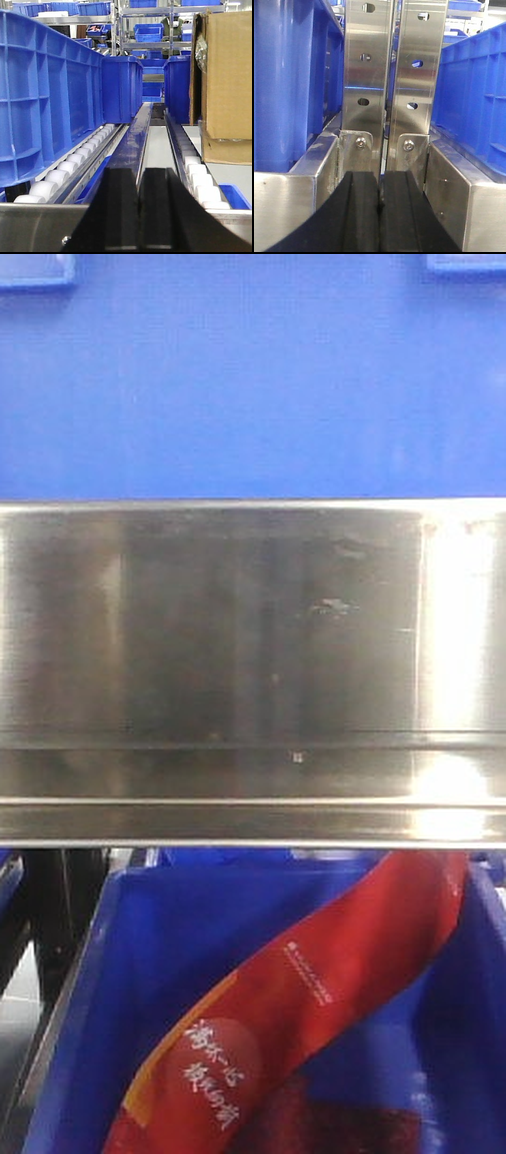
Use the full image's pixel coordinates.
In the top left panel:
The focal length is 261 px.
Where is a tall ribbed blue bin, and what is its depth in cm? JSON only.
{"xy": [25, 97], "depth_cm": 26.5}
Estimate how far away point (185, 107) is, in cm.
66.5
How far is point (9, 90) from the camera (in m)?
0.245
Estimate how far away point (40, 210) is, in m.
0.180
